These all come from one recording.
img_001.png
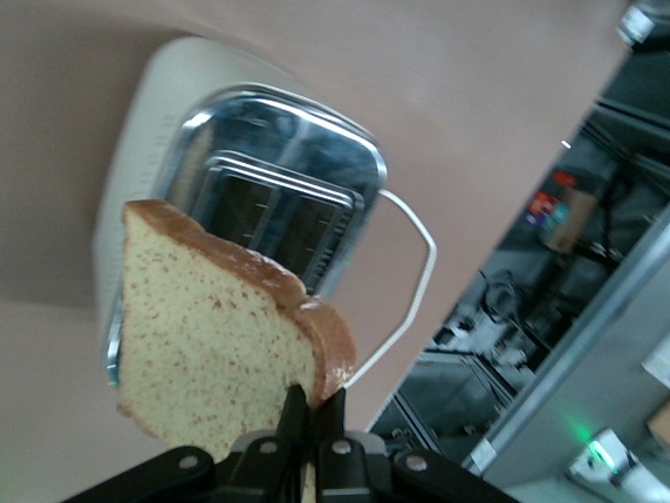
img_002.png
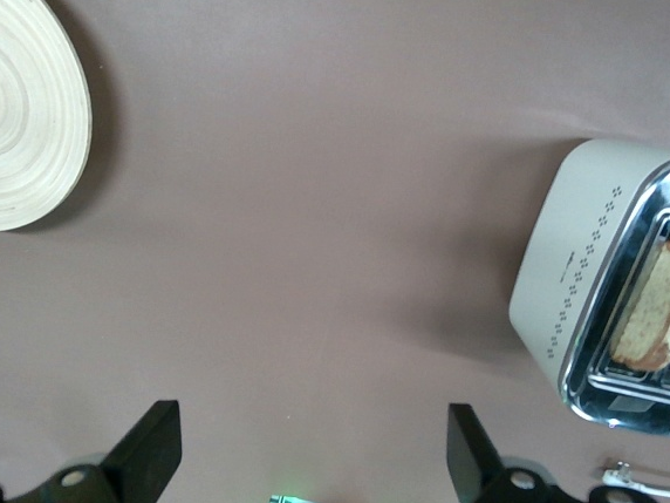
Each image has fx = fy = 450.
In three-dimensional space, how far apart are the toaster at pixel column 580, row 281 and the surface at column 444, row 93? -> 24.5 cm
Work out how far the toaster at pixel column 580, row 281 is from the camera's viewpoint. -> 39.1 cm
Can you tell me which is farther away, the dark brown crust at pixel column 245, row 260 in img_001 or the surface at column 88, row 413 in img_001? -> the surface at column 88, row 413 in img_001
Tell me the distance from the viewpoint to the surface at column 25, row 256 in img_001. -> 43.1 cm
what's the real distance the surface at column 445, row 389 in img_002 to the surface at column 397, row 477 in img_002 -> 16.4 cm
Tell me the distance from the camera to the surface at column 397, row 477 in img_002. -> 66.0 cm
